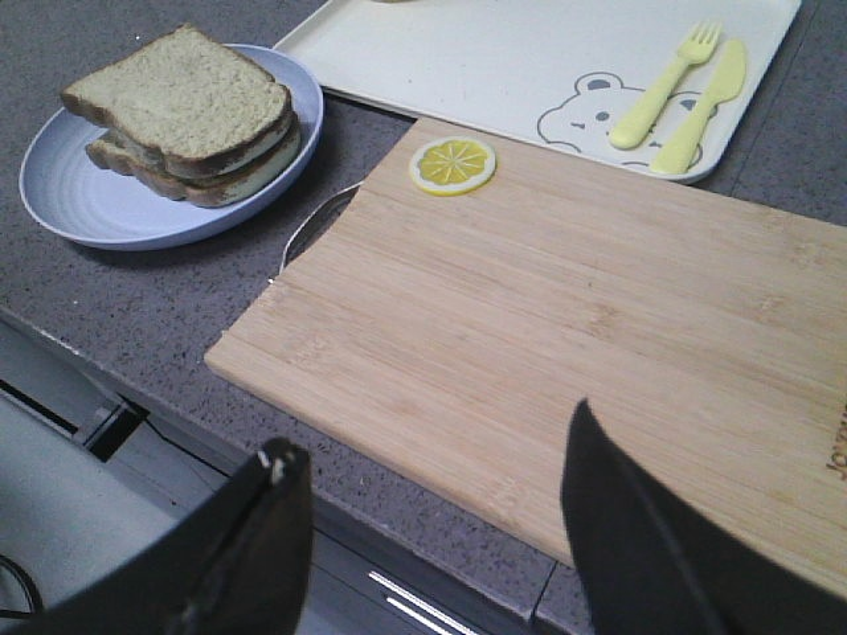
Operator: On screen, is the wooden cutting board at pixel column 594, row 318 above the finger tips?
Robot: Yes
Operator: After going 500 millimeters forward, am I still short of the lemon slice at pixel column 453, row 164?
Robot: No
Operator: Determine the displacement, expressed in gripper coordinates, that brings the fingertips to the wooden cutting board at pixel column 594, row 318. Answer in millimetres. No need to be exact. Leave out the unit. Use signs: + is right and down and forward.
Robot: +89, +60, +227
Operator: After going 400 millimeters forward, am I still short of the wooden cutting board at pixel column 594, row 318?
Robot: No
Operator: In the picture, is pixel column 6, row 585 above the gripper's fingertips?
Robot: No
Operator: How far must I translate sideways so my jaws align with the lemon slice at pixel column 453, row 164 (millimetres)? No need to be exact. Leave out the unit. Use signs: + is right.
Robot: +17
